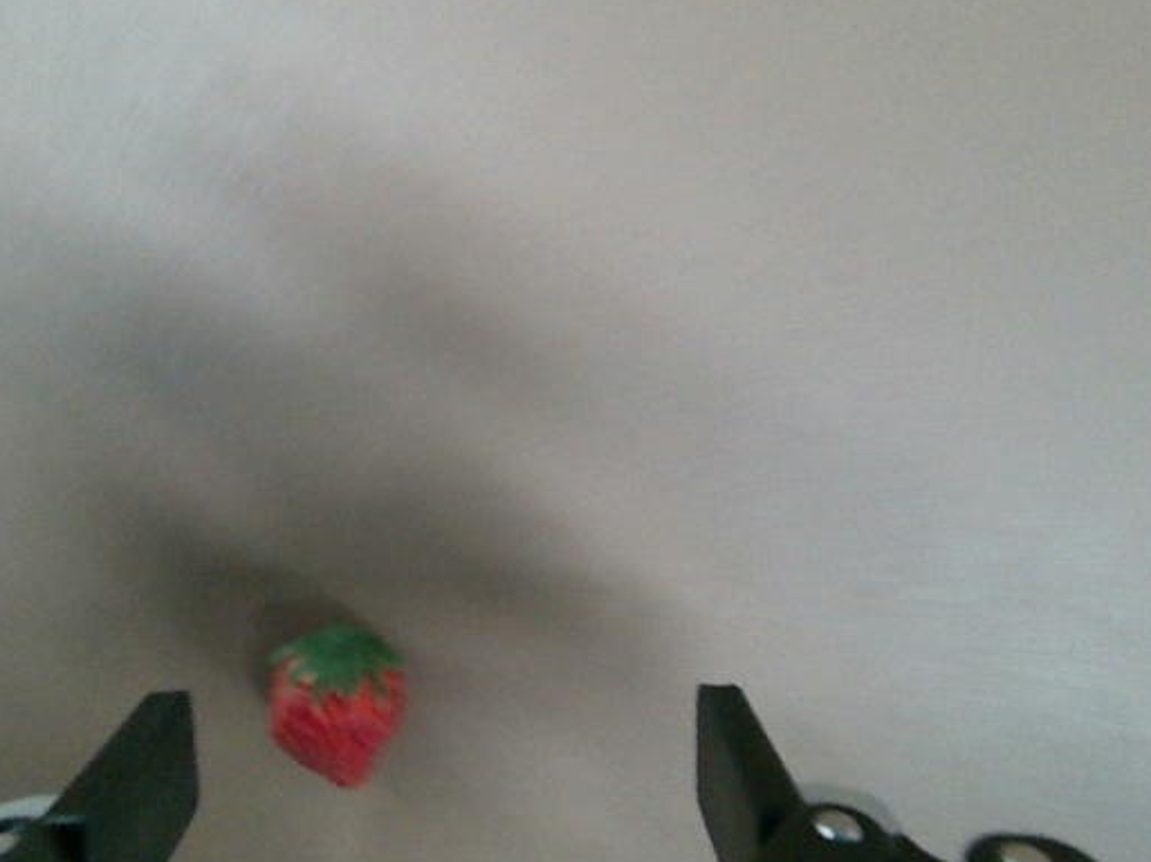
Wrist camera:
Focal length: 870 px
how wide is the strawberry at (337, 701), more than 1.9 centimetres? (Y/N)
Y
